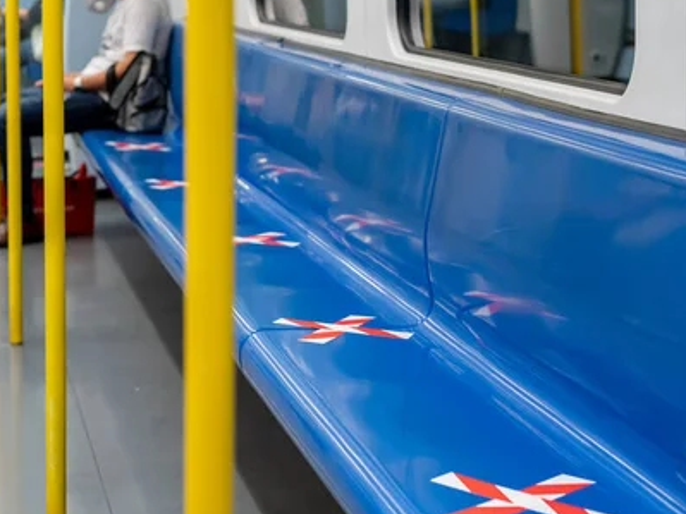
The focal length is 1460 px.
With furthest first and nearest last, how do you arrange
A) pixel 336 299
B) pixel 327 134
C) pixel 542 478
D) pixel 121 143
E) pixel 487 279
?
pixel 121 143 > pixel 327 134 > pixel 336 299 > pixel 487 279 > pixel 542 478

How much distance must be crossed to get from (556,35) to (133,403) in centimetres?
177

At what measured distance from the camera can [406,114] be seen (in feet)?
11.4

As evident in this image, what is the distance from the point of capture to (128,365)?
4561mm

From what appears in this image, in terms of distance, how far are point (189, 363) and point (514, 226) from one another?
129 cm

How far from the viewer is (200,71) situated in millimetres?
1489

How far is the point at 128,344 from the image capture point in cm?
481

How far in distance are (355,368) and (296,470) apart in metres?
0.92

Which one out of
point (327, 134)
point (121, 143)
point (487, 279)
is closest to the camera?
point (487, 279)

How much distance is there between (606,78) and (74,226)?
171 inches

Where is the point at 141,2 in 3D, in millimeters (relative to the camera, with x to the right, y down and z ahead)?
(-870, -1100, 6360)

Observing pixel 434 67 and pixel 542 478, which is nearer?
pixel 542 478

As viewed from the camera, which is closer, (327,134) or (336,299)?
(336,299)

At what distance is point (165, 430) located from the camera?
3.89m

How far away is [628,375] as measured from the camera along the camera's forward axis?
224 centimetres

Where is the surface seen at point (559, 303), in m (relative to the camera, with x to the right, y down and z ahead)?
(0.37, 0.08, 2.50)

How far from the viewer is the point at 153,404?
413cm

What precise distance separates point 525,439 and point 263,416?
1782 millimetres

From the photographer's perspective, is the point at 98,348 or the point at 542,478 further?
the point at 98,348

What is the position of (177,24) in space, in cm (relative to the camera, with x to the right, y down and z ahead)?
(-77, -108, 682)

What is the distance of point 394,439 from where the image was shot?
231 cm

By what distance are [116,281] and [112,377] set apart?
55.2 inches

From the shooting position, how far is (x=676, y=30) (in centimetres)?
223
